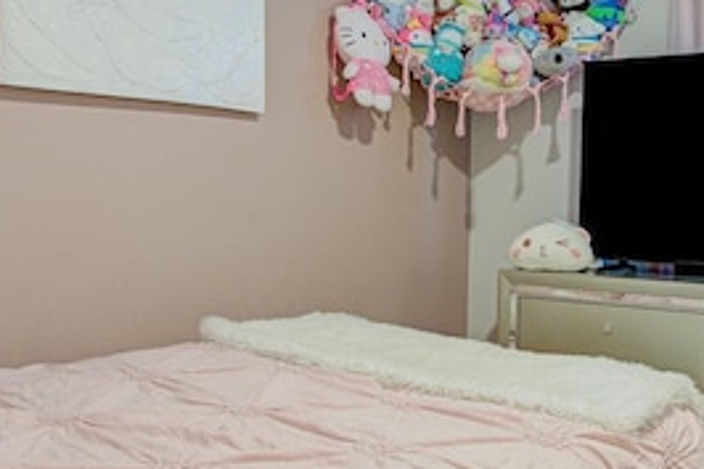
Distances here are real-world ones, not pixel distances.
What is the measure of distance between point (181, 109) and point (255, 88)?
0.26 meters

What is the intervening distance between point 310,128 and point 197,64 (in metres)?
0.51

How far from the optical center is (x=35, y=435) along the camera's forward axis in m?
1.60

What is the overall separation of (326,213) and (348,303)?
35cm

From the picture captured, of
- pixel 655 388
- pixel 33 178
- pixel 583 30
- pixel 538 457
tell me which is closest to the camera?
pixel 538 457

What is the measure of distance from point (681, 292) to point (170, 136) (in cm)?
161

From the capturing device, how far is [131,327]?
8.15ft

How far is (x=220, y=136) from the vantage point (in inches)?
105

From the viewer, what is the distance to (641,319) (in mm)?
2473

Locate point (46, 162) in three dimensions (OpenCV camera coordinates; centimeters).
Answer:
(-75, -18, 229)

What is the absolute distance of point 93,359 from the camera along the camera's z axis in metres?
2.30

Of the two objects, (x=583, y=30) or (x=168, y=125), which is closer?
(x=168, y=125)

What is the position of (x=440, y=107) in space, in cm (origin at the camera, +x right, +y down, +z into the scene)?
(39, -53, 342)

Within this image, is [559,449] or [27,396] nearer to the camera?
[559,449]

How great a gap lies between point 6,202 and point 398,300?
1496 mm

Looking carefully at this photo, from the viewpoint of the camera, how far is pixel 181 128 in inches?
101

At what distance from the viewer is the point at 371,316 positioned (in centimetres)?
315

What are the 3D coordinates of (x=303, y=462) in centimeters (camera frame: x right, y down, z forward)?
(-8, 39, 141)

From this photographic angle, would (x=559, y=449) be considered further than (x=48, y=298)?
No

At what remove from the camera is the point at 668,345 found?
2.41 metres

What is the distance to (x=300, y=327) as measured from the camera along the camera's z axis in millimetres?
2458

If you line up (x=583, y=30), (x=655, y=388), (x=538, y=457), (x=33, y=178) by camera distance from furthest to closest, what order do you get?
(x=583, y=30) → (x=33, y=178) → (x=655, y=388) → (x=538, y=457)

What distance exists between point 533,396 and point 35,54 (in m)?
1.48
